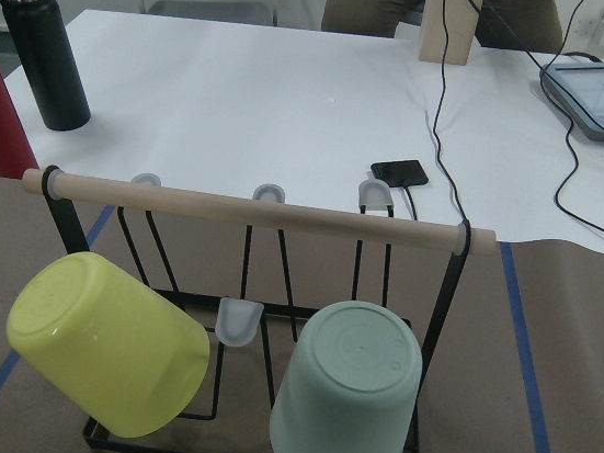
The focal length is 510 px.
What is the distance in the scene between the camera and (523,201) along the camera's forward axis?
2.356 ft

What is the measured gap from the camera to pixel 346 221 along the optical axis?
0.850 ft

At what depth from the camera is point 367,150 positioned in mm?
792

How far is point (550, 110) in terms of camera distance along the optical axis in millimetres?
899

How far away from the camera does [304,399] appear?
0.234 meters

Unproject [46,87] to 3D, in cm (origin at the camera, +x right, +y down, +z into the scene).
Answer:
(-37.2, -20.3, 75.1)

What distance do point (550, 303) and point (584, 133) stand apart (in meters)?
0.519

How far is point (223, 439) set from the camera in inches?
13.89

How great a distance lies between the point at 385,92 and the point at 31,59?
0.567 meters

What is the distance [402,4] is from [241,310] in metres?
1.154

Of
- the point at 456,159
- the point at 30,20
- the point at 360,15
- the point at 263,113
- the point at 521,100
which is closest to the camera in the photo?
the point at 30,20

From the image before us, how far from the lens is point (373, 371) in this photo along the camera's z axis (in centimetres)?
22.4

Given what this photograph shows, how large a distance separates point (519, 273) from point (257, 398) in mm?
271

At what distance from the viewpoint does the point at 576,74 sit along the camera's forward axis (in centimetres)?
93.5

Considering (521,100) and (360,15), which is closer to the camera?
(521,100)

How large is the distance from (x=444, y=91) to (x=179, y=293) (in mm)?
685

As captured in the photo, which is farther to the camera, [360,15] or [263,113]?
[360,15]

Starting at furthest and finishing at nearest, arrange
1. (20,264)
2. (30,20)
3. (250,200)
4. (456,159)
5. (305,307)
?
(456,159) > (30,20) > (20,264) > (305,307) > (250,200)

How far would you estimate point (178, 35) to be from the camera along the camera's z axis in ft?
3.486

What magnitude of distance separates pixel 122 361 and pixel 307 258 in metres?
0.257

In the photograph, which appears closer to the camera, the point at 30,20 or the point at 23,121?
the point at 30,20

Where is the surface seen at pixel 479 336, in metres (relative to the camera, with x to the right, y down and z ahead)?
(0.149, 0.092, 0.423)

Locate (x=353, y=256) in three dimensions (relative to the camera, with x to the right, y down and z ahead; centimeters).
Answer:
(4.9, 2.8, 48.7)
